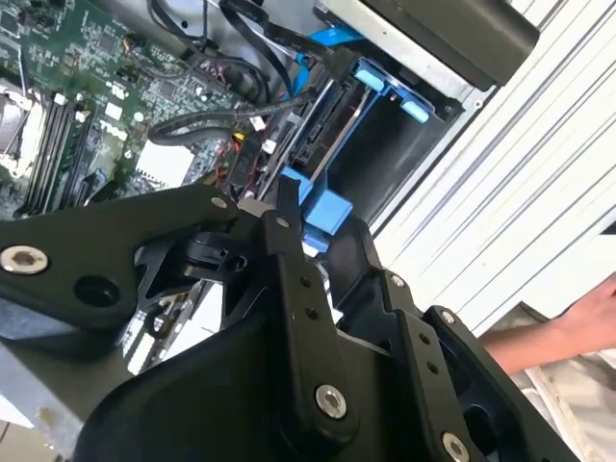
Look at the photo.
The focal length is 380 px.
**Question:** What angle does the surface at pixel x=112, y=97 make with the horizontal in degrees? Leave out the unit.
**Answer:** 1

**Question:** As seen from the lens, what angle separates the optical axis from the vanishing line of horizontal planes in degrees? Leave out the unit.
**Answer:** 60

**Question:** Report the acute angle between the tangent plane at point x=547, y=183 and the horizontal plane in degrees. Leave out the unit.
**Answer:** 0

